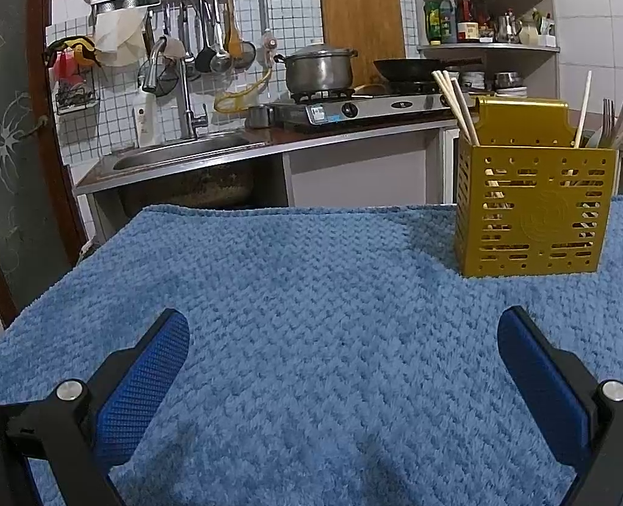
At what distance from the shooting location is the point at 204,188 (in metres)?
1.09

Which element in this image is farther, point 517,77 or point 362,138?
point 517,77

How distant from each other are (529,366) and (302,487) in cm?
15.4

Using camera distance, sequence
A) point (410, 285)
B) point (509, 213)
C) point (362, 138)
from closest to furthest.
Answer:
point (509, 213), point (410, 285), point (362, 138)

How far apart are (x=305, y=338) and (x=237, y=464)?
0.404 feet

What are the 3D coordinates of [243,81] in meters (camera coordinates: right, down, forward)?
(-0.298, -0.708, 1.449)

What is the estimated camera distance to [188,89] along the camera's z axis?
127.4cm

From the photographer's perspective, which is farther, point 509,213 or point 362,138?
point 362,138

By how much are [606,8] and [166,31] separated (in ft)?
6.44

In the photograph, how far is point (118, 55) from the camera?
1113 mm

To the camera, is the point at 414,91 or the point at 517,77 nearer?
the point at 414,91

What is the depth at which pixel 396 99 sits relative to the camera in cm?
120.7

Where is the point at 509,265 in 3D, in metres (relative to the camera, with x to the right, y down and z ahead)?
(0.191, 0.016, 0.330)

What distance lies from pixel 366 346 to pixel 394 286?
8.6cm

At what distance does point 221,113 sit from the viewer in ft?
4.68

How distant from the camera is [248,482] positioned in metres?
0.18

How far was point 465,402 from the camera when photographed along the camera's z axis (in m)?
0.21

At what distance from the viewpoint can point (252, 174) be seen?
116.5 cm

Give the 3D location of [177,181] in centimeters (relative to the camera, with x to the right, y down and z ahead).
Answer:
(-39.9, -20.3, 105.2)

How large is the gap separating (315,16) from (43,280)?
69.93 inches

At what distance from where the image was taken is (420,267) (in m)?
0.37

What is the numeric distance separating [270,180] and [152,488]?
1.03 m

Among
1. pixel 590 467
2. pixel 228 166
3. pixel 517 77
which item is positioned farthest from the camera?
pixel 517 77
